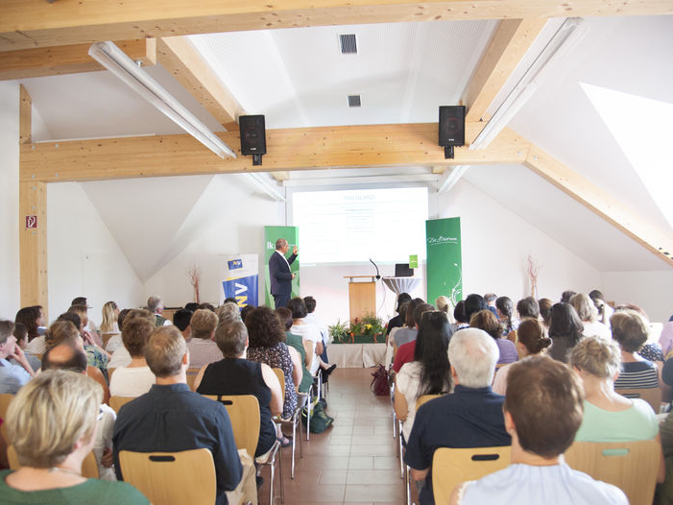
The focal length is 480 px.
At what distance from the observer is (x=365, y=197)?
9354 mm

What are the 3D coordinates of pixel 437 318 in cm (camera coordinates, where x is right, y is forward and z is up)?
(54, 256, -35)

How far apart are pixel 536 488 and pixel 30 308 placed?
14.3 ft

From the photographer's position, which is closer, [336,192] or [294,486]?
[294,486]

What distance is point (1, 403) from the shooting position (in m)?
2.36

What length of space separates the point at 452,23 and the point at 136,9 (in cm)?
267

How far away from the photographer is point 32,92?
6.15m

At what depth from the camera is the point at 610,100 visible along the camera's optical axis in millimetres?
4475

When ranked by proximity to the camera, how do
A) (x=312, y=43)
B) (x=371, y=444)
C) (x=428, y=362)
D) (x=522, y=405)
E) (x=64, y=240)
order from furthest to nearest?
(x=64, y=240), (x=312, y=43), (x=371, y=444), (x=428, y=362), (x=522, y=405)

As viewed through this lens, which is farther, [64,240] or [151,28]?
[64,240]

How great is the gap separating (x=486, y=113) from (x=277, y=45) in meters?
2.72

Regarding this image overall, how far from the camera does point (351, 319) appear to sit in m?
7.94

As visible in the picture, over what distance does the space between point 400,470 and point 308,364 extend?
1174mm

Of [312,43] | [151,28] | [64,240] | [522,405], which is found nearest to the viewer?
[522,405]

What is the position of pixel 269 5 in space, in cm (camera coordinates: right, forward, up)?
(-38, 273, 141)

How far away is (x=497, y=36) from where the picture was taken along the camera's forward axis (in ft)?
13.4

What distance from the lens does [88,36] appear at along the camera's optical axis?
9.75 feet

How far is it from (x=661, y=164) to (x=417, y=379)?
13.4 feet

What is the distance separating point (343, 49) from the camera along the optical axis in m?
4.85

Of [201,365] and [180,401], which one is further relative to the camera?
[201,365]

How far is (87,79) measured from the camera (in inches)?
220

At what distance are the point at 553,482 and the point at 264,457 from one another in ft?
6.27

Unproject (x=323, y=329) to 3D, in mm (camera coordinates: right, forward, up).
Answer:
(-148, 5330, -860)
